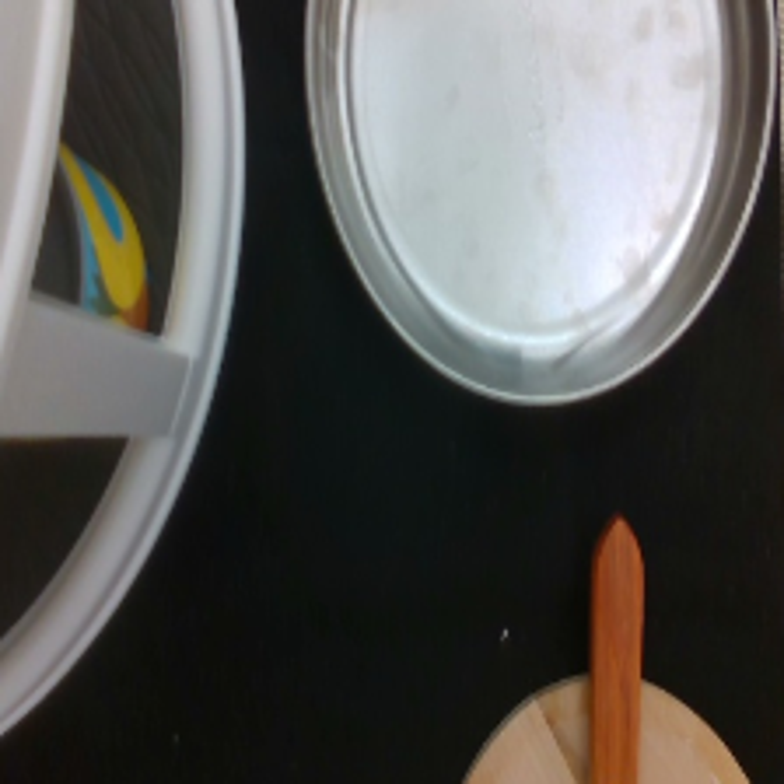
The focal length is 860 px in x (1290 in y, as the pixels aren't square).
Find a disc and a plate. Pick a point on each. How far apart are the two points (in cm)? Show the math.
Disc: at (551, 743), depth ≈ 31.1 cm
Plate: at (537, 183), depth ≈ 31.6 cm
Difference across the image ≈ 13.6 cm
Depth difference = 31.6 - 31.1 = 0.5 cm
Total distance = √(difference across the image² + depth difference²) = √(13.6² + 0.5²) = 13.6 cm
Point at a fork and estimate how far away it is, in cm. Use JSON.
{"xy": [617, 649], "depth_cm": 30.4}
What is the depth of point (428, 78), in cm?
31.7
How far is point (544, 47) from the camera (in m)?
0.32
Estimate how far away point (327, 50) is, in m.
0.31
